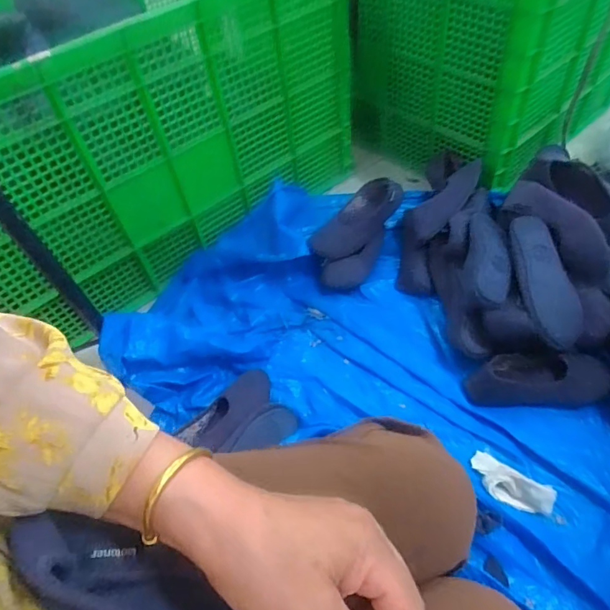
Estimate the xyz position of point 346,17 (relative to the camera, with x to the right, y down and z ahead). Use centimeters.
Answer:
(9.3, -64.8, 106.4)

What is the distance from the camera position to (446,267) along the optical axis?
0.965 m

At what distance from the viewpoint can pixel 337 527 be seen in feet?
0.752

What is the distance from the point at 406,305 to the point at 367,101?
0.636 m

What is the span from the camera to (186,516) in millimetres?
221

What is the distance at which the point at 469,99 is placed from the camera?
106.5 centimetres

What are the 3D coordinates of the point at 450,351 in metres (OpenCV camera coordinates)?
(0.292, 0.092, 0.927)

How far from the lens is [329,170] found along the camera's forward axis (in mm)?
1280

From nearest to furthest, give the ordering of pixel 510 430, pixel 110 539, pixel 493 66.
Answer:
pixel 110 539 → pixel 510 430 → pixel 493 66

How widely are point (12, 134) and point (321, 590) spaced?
2.668 feet

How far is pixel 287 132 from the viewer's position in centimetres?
112.9

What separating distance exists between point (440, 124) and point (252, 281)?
62.2 cm

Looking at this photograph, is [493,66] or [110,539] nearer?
[110,539]

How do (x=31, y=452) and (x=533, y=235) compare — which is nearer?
(x=31, y=452)

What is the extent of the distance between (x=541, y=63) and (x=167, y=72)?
750mm

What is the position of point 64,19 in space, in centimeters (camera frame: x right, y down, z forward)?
(-53.3, -63.4, 106.5)

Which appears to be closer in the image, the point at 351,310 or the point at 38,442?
the point at 38,442

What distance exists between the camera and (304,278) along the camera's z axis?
1046 mm

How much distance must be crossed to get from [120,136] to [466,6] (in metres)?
0.735

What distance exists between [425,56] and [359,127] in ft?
0.964

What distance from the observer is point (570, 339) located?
33.38 inches

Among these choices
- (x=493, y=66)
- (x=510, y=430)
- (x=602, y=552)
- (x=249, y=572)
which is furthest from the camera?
(x=493, y=66)

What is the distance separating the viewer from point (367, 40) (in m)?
1.220
